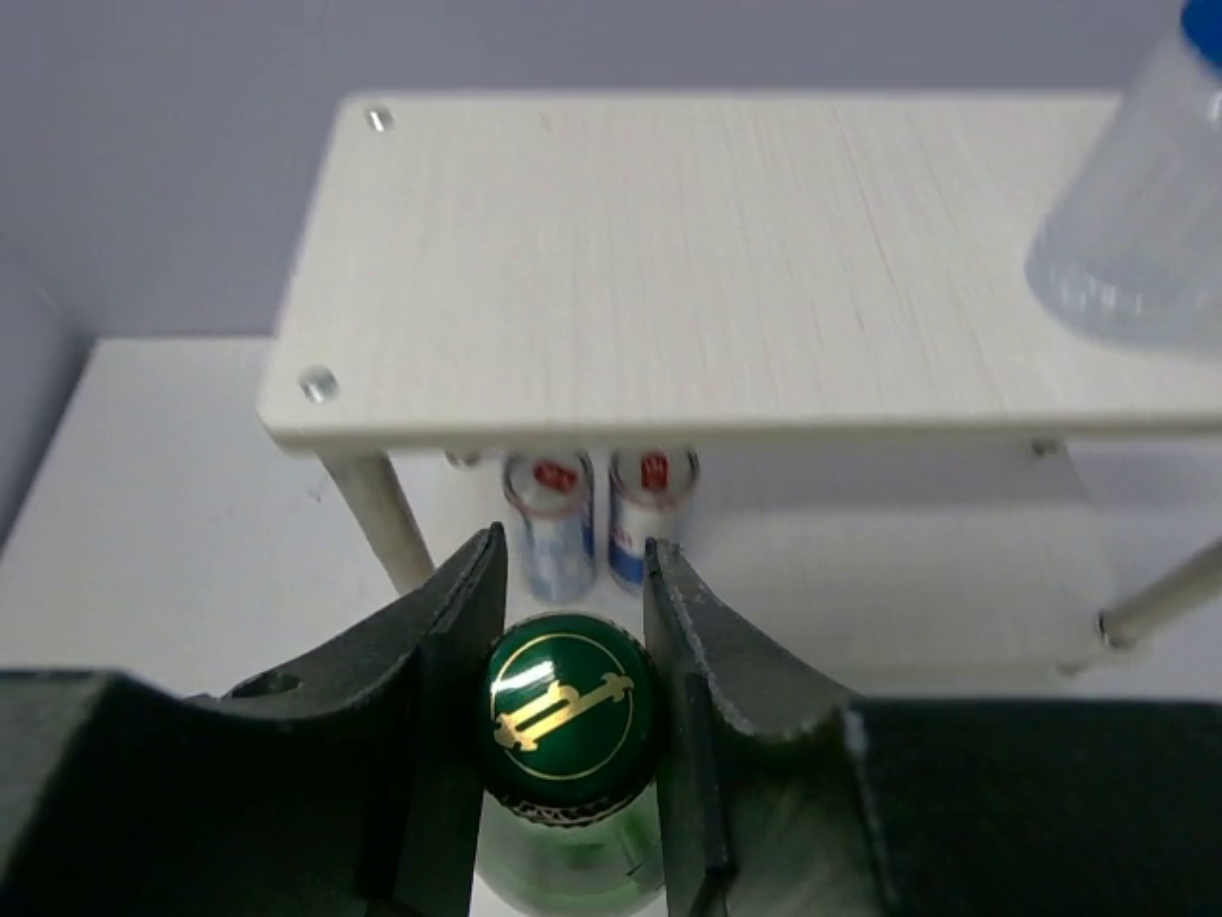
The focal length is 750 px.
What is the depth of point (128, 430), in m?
0.668
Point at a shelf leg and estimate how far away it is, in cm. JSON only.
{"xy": [367, 482], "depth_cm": 30.7}
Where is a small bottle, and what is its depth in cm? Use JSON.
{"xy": [1121, 262], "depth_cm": 26.4}
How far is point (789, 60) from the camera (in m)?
0.524
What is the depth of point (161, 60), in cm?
50.8
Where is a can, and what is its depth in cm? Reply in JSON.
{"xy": [548, 486], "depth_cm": 42.0}
